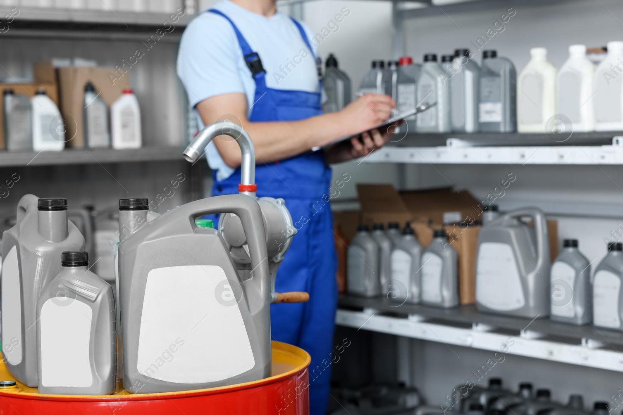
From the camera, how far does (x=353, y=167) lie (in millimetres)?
3065

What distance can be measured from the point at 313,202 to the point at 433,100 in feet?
1.78

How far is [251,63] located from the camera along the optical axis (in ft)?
6.19

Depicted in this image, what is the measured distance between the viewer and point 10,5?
2.45 m

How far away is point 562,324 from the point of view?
78.3 inches

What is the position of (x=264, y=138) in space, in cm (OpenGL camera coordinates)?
(-12, 18, -184)

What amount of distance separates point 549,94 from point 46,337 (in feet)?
4.86

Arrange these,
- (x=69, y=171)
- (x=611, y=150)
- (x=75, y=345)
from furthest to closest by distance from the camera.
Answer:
(x=69, y=171) > (x=611, y=150) > (x=75, y=345)

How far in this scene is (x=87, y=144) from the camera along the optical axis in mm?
2573

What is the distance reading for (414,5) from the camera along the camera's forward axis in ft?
9.62

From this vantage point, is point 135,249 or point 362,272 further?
point 362,272

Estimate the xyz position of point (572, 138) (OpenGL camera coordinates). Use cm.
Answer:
(69, 18, -189)

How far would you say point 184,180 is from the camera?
3.05 m

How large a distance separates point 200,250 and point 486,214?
139cm

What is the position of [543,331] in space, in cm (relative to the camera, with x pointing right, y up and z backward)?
(63, -34, -195)

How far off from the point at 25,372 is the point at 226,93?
3.05 ft

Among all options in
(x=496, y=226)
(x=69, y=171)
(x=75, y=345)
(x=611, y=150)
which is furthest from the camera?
(x=69, y=171)

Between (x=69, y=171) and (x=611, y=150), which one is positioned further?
(x=69, y=171)

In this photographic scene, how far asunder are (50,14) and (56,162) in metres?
0.48

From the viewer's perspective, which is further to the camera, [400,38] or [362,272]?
[400,38]

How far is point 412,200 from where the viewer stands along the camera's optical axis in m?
2.59

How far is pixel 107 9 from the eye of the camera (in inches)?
108

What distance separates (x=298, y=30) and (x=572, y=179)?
43.4 inches
